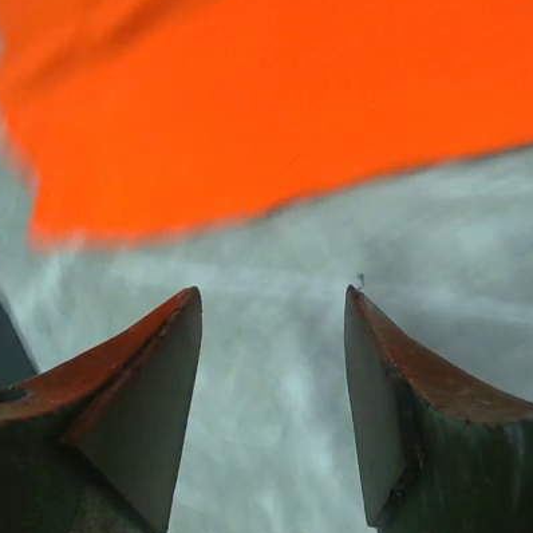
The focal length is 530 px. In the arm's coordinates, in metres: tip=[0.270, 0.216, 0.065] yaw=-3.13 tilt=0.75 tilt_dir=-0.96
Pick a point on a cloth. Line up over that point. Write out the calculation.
Cloth: at (196, 72)
Where the gripper would land: (341, 252)
Gap right in the image ≈ -0.059 m
Gap up in the image ≈ 0.064 m
Image right, in the arm's axes = (cos(yaw), sin(yaw)) = (cos(-3.13), sin(-3.13)) = (-1.000, -0.012)
Image up, in the arm's axes = (-sin(yaw), cos(yaw)) = (0.012, -1.000)
Move = gap right * image right + gap up * image up = -0.059 * (-1.000, -0.012) + 0.064 * (0.012, -1.000) = (0.060, -0.063) m
New position = tip + move = (0.270, 0.216) + (0.060, -0.063) = (0.330, 0.153) m
Distance to move = sqrt(0.060^2 + (-0.063)^2) = 0.087 m
Lined up before moving (within 0.02 m)? 0.087 >= 0.02, so no
